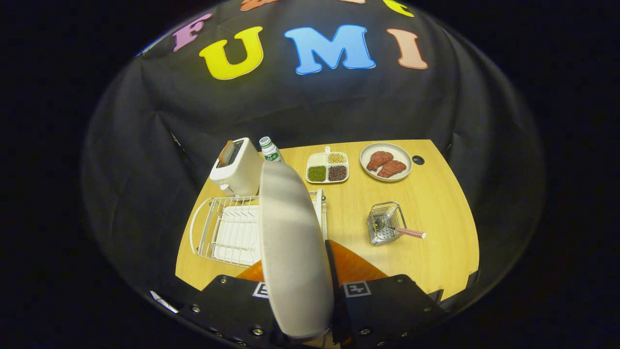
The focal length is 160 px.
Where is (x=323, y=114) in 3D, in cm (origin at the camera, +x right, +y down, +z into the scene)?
(4.2, -34.7, 66.1)

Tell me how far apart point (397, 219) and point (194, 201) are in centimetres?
114.6

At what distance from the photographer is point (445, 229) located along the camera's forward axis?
13.00 inches

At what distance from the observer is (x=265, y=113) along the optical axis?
642 millimetres

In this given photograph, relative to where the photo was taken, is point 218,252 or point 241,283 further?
point 218,252

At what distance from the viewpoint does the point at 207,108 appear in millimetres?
565

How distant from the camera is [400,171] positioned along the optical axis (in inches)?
19.83

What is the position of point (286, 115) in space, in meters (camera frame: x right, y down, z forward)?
(-0.130, -0.343, 0.658)

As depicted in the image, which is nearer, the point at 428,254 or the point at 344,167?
the point at 428,254

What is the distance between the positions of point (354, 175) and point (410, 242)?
319mm

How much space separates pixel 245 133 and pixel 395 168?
0.71 metres

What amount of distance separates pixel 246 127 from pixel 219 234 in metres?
0.57

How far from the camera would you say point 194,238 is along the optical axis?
0.44 meters

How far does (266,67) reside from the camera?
45.7 centimetres

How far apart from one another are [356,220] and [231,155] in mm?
469

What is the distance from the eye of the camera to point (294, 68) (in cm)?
47.4

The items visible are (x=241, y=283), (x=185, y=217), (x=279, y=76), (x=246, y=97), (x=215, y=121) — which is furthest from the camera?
(x=185, y=217)

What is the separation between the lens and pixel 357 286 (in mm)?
65

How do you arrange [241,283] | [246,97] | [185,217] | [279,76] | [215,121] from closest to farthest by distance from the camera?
[241,283] → [279,76] → [246,97] → [215,121] → [185,217]

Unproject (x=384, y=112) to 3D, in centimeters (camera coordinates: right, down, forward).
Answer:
(33.2, -37.5, 63.7)

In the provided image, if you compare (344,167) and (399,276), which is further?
(344,167)

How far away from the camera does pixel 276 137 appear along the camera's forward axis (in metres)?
0.76

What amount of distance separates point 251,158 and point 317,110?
37.8cm
